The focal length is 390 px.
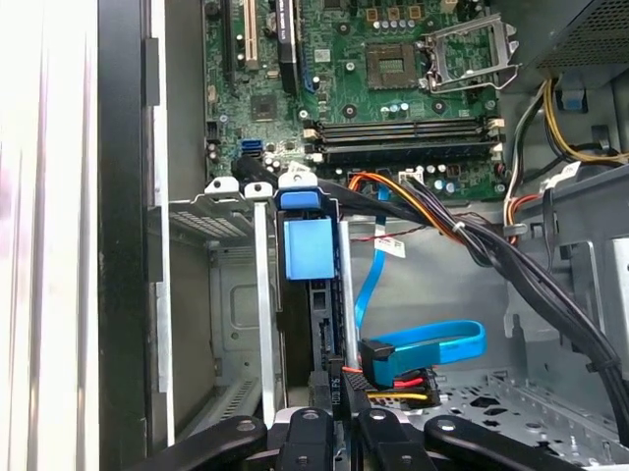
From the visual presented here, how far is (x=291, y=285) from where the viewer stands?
179mm

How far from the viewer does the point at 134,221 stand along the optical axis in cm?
16.0

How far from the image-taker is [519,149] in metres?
0.321

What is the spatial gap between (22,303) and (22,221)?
0.073 meters

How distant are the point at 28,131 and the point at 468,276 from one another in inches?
16.42

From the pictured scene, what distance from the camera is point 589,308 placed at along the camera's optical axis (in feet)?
0.742

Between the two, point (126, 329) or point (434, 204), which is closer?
point (126, 329)

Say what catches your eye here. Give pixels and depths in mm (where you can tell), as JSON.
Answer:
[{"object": "multicoloured power leads", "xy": [411, 383], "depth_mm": 175}, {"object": "disk", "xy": [306, 246], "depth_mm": 176}, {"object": "blue data cable", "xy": [432, 343]}, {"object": "motherboard", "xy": [393, 79], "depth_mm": 331}]

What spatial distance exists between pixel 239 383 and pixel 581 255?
0.256 meters

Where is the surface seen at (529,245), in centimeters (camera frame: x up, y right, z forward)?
(-0.3, 15.6, 27.8)

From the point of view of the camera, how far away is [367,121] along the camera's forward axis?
0.328 metres

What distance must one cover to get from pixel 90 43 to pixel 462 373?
450 millimetres

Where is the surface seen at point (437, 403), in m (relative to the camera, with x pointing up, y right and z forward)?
(-0.074, 0.057, 0.176)

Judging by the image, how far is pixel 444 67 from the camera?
32.5 centimetres

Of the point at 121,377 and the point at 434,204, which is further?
the point at 434,204

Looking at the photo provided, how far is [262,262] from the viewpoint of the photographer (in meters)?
0.177

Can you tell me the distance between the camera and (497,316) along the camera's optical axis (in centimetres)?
32.8

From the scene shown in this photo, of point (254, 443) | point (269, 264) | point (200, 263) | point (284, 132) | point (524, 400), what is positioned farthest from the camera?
point (284, 132)
